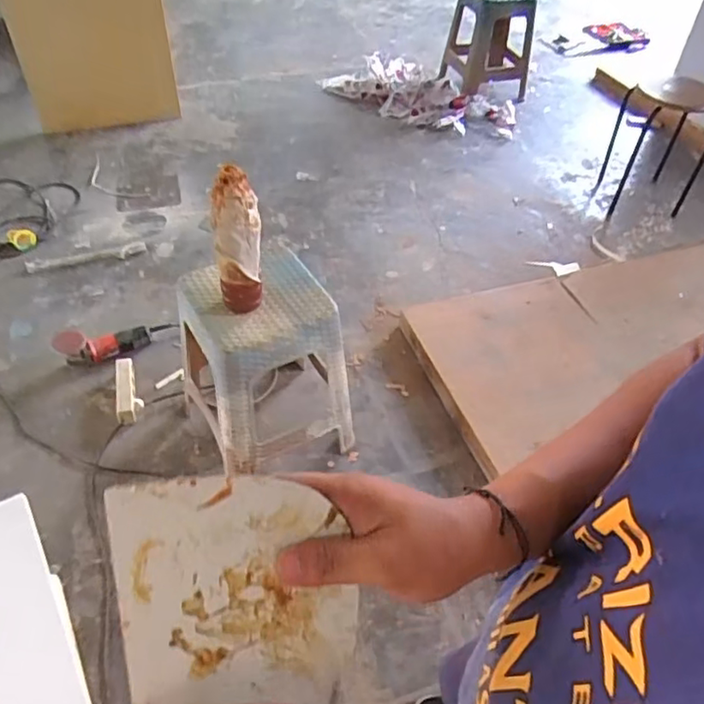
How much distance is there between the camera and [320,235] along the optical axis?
2.244m

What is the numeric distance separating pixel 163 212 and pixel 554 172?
5.469 ft

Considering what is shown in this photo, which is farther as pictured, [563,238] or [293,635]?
[563,238]

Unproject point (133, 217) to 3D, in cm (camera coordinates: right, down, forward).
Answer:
(-80.5, -49.6, 226.9)

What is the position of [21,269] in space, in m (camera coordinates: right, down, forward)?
(-1.108, -0.277, 2.069)

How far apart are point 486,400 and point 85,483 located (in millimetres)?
1033

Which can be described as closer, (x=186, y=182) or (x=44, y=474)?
(x=44, y=474)

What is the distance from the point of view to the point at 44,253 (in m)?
2.133

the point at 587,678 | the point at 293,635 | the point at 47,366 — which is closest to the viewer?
the point at 587,678

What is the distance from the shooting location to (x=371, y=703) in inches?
47.26

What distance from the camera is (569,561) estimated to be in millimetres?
334

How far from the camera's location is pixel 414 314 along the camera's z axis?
1.889 meters

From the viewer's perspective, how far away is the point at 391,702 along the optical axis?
119.5 cm

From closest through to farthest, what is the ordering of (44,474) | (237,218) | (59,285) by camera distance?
(237,218) → (44,474) → (59,285)

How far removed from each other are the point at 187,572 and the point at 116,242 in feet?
7.001

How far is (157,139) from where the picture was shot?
257.3cm

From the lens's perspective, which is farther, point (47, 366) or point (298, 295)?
point (47, 366)

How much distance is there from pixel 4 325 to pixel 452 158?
184.0cm

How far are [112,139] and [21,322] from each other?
1112 millimetres

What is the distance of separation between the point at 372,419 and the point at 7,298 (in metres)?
1.262

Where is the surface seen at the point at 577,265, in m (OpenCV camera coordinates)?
(0.799, -0.308, 2.183)

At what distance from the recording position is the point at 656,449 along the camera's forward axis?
10.65 inches

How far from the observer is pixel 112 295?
6.462 feet
